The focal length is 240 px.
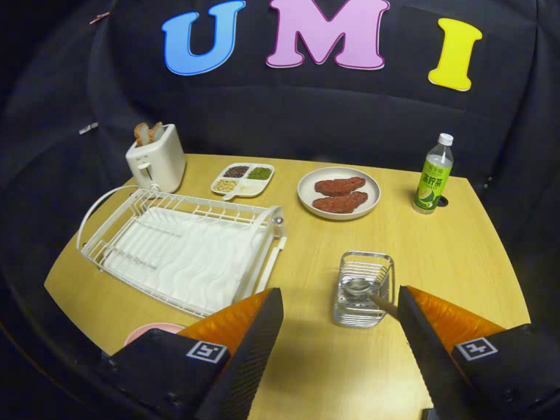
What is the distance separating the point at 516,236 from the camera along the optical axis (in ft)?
1.82

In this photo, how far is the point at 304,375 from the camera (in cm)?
24.8

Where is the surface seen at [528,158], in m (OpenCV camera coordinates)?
(0.811, -0.195, 0.460)

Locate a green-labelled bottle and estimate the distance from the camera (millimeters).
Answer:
[434, 174], 411 millimeters

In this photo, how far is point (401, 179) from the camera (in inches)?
23.32

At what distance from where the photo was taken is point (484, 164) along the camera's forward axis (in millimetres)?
631

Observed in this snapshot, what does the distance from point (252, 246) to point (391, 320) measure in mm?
279

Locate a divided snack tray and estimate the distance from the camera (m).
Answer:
(243,179), 0.638 m

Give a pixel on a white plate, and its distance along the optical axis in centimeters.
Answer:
(339, 194), 55.0 centimeters

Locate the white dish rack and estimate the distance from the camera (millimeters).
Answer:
[183, 251], 447 millimeters

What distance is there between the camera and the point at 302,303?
1.133 ft

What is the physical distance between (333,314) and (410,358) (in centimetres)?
14.1

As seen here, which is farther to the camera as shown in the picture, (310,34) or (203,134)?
(203,134)

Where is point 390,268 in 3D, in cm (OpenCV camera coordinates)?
(14.5, 9.5, 29.3)

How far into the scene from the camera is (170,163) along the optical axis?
1.955 feet

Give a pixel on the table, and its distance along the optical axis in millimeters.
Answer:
(454, 262), 357 millimeters

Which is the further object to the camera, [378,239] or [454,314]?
[378,239]

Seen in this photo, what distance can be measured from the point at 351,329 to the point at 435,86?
2.429ft

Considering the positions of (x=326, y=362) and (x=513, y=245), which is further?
(x=513, y=245)

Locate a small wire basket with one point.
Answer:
(363, 290)

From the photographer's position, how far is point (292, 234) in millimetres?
476

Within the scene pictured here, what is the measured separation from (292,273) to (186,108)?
731 mm

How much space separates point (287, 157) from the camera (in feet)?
2.63
